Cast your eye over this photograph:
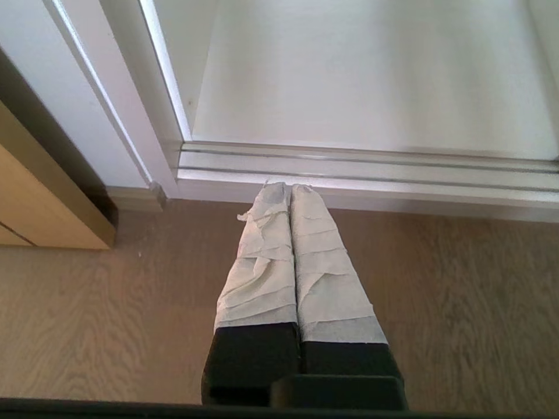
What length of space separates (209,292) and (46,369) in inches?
12.69

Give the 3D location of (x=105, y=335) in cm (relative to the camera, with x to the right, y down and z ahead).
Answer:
(-32.0, 23.3, 66.2)

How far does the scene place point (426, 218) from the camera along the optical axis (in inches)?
31.29

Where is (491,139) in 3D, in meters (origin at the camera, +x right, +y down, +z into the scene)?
(0.429, -0.142, 0.794)

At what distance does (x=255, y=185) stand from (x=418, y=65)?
1.559 ft

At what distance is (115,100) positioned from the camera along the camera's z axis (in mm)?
506

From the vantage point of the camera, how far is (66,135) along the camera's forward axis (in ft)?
1.831

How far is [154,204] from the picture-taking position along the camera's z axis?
0.748 m

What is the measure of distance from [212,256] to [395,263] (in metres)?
0.359

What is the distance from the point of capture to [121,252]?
73.1 centimetres

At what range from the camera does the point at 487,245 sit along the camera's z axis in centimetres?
77.5

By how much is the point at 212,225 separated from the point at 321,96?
36.7cm

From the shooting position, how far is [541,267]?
75.8 centimetres

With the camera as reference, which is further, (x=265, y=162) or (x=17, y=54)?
(x=265, y=162)

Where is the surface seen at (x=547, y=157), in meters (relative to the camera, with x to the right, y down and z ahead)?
(0.529, -0.103, 0.779)

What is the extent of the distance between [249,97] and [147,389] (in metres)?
0.611

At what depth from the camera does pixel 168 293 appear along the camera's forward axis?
0.701 metres

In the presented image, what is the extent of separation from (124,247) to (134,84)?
14.67 inches

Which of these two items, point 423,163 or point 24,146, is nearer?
point 24,146

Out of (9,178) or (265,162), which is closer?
(9,178)

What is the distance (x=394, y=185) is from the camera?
29.47 inches
